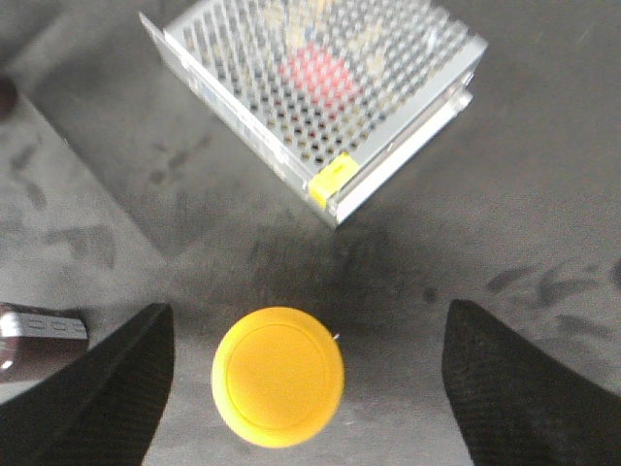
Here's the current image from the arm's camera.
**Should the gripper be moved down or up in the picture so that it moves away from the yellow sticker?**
down

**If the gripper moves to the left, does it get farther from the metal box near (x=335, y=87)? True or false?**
true

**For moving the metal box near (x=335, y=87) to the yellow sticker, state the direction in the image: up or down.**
down

